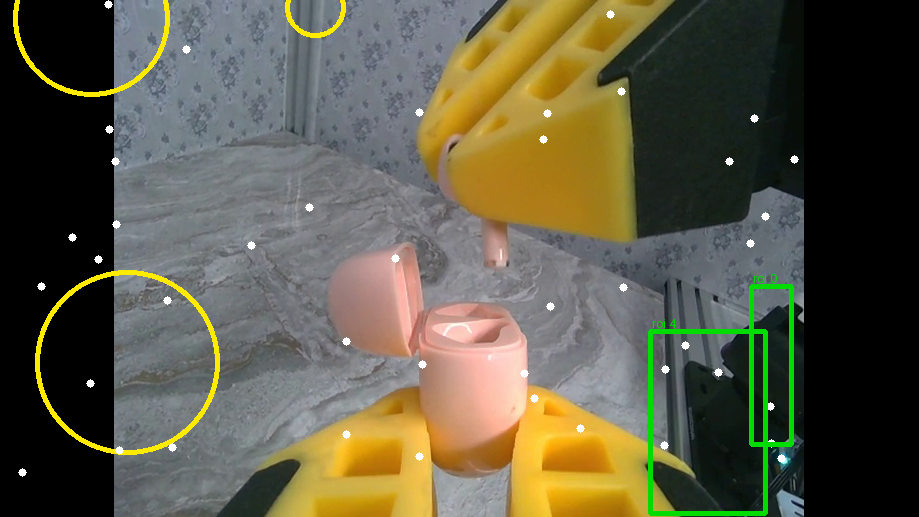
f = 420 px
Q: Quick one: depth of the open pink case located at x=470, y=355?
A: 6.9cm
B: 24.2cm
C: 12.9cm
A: A: 6.9cm
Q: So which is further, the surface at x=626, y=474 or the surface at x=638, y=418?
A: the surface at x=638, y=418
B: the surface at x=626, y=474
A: A: the surface at x=638, y=418
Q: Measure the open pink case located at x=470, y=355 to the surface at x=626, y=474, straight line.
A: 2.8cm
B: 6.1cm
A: A: 2.8cm
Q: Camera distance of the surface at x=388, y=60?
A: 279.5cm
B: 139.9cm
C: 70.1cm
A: C: 70.1cm
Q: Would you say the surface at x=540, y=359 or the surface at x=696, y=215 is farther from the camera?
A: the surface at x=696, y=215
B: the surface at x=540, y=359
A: B: the surface at x=540, y=359
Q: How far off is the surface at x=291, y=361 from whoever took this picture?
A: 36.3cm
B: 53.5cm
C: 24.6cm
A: A: 36.3cm
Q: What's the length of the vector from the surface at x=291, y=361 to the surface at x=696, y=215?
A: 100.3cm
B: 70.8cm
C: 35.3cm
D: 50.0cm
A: C: 35.3cm
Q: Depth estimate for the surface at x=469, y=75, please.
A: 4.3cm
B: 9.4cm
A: B: 9.4cm
